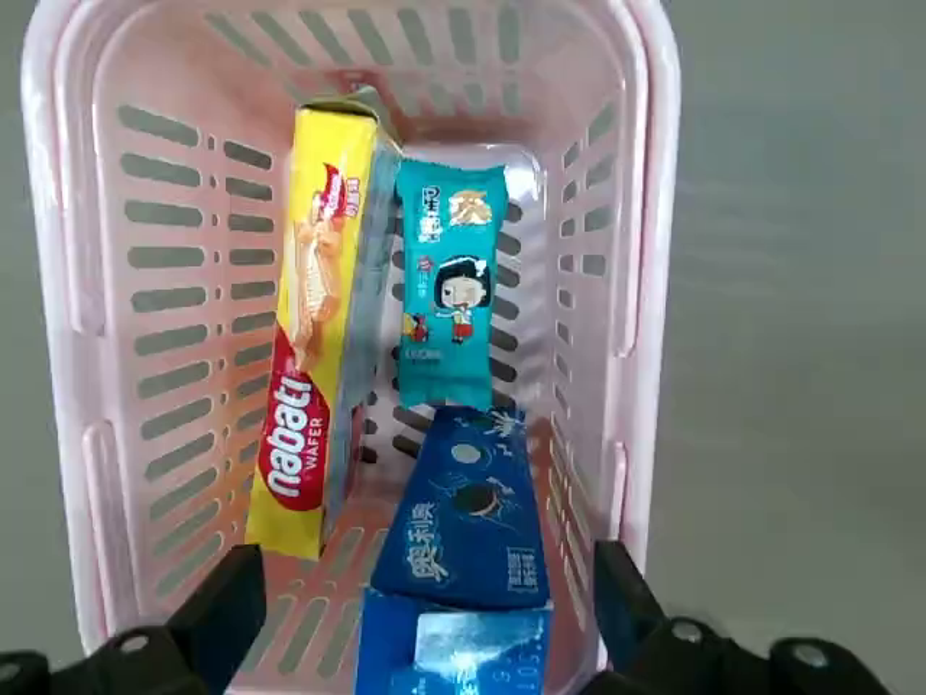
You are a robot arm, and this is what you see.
Query: How far forward of the tool tip is the pink basket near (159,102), along the tool axis? Answer in a sentence.
Result: In the gripper's forward direction, the gap from the tips to the pink basket measures 7.2 cm.
Query: Find the left/right offset of the pink basket relative to the tips of the gripper. Answer in a sentence.
Result: To be in line with the pink basket, the fingertips should slide 10.8 cm left.
Query: How far do I need to slide sideways to line up with the teal packet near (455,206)? Answer in a sentence.
Result: Taken left-right from the claw, the teal packet is located 0.3 cm right.
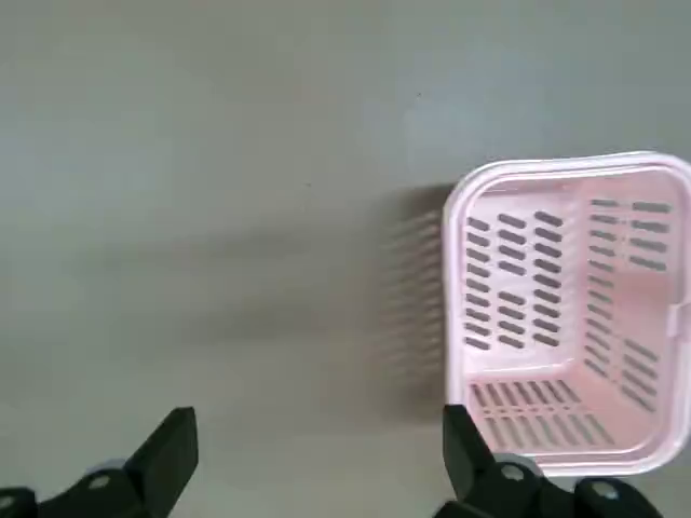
Query: How far forward of the tool tip is the pink basket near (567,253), along the tool axis? Answer in a sentence.
Result: In the gripper's forward direction, the gap from the tips to the pink basket measures 32.9 cm.
Query: Find the left/right offset of the pink basket relative to the tips of the gripper. Answer in a sentence.
Result: To be in line with the pink basket, the fingertips should slide 26.1 cm right.
